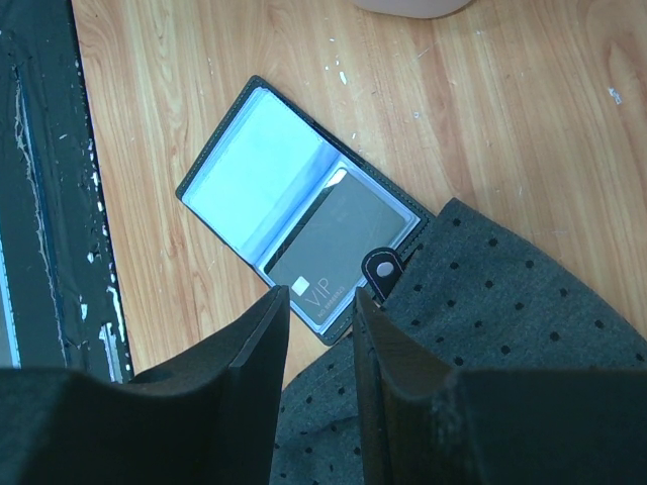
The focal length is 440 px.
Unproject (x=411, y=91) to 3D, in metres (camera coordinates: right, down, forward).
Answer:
(0.053, -0.091, 0.259)

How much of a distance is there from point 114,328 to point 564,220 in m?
0.327

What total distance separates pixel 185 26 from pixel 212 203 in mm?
136

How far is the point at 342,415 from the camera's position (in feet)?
0.807

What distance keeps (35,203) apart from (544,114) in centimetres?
39.0

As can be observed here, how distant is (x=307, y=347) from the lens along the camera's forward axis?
28.6 cm

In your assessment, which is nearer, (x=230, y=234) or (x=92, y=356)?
(x=230, y=234)

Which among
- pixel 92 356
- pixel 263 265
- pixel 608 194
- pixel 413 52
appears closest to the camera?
pixel 608 194

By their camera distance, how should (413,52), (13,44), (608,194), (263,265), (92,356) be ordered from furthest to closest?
(13,44), (92,356), (263,265), (413,52), (608,194)

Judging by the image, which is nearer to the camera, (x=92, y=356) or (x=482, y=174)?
(x=482, y=174)

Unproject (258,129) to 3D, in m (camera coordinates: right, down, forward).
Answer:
(-0.043, -0.074, 0.286)

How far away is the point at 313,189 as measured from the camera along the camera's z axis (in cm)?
27.4

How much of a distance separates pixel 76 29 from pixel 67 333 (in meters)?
0.251

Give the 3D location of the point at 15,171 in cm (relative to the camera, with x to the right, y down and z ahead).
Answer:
(-26.7, -6.2, 38.1)

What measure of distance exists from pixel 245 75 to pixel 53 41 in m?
0.192

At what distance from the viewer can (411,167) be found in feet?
0.852

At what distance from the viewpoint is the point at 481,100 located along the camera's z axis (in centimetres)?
24.5

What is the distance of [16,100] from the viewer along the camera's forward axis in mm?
377

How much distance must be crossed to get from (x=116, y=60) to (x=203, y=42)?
8.2cm

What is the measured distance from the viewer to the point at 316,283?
0.273m

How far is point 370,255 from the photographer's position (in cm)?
22.7

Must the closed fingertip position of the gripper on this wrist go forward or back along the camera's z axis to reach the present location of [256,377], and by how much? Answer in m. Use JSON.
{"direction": "back", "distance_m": 0.061}

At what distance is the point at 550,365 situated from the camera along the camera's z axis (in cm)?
19.9

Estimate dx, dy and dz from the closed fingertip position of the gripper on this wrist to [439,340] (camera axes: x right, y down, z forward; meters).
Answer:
(0.064, 0.034, 0.084)

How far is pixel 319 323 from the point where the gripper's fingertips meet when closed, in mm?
127

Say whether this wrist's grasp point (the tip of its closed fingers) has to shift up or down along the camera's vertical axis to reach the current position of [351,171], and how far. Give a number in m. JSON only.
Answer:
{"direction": "up", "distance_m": 0.062}

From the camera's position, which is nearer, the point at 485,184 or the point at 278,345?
the point at 278,345
